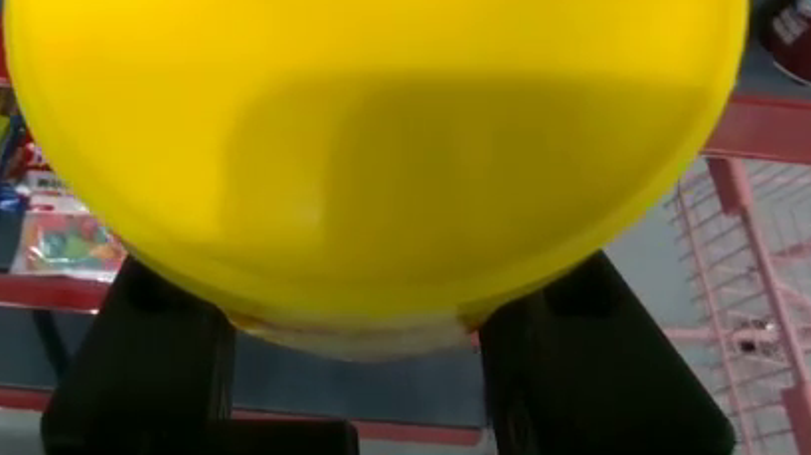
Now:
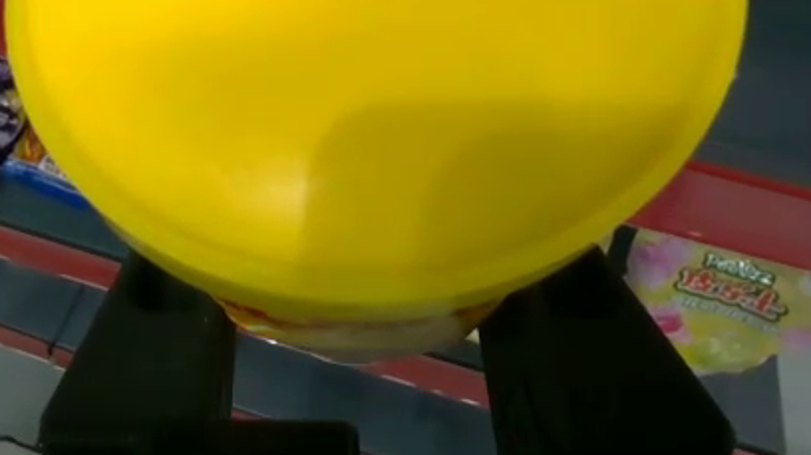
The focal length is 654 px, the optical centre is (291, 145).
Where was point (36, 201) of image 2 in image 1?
out of view
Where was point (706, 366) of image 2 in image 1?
hidden
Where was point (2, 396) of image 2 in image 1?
out of view
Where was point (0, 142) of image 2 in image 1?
out of view
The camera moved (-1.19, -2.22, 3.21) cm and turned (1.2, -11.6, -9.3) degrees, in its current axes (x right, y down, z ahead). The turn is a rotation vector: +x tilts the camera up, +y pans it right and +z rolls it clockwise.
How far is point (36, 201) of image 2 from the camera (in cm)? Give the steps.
Same point in image 1: out of view, so can't triangulate
Estimated depth ~ 73.4 cm
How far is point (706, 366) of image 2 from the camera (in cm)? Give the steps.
Same point in image 1: hidden, so can't triangulate
Estimated depth ~ 61.9 cm
